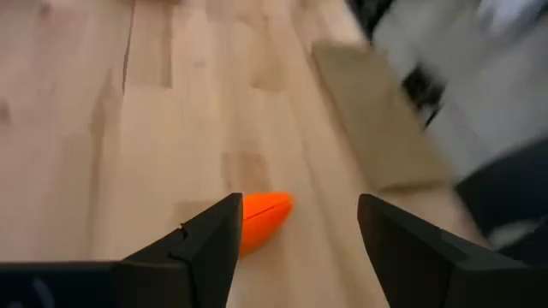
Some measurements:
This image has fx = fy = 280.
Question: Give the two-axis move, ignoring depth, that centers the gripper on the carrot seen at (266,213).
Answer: Shift it 1.9 cm to the left and 7.5 cm down.

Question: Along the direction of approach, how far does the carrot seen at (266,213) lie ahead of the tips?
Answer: That'd be 11.6 cm.

